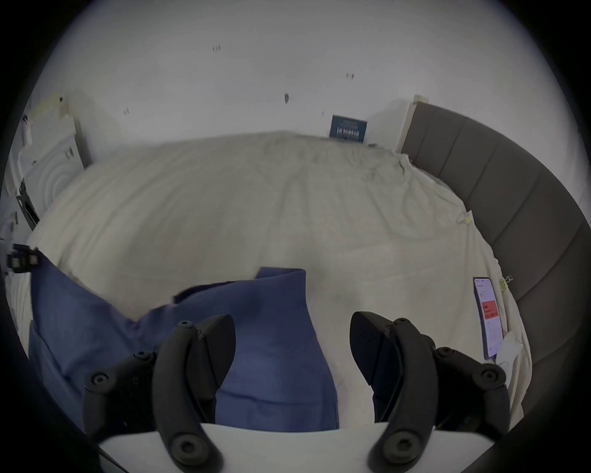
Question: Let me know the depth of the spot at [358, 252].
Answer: Approximately 24.6 cm.

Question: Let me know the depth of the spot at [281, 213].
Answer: Approximately 29.3 cm.

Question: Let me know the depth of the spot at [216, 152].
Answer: Approximately 49.4 cm.

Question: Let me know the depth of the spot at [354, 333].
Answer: Approximately 10.4 cm.

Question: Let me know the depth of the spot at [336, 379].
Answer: Approximately 13.6 cm.

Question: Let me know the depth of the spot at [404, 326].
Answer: Approximately 7.0 cm.

